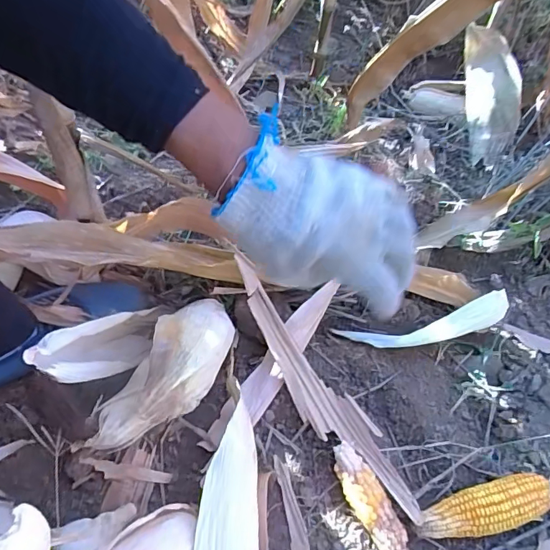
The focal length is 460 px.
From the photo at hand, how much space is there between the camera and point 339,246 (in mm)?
307

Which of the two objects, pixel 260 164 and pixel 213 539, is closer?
pixel 260 164

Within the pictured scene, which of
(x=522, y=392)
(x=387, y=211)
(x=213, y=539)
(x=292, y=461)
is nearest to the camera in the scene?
(x=387, y=211)

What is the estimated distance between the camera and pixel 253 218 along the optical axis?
30.3 cm

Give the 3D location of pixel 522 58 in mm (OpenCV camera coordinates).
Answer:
(562, -490, 1052)

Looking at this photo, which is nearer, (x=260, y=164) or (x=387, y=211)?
(x=260, y=164)

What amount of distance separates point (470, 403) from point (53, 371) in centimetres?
45.7

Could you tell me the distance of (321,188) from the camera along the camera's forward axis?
31.0cm

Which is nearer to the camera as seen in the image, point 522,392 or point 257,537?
point 257,537

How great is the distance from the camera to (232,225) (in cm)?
30.8

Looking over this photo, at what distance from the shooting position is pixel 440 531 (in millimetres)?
442

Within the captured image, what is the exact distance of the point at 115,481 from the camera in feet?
1.411

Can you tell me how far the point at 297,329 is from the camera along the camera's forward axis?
536 mm

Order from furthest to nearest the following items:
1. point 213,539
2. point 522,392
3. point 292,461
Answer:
1. point 522,392
2. point 292,461
3. point 213,539

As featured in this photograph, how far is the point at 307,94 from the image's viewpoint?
960mm

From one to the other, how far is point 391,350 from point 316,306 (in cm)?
13.6

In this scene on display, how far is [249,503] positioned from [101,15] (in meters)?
0.397

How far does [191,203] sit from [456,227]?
0.382 meters

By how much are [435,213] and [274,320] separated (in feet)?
1.264

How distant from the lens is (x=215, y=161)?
29.3cm

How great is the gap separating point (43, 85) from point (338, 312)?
0.454 meters

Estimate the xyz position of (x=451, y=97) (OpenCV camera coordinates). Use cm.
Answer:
(37.3, -37.4, 98.1)

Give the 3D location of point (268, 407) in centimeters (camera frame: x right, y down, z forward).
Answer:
(-0.7, 14.2, 49.8)
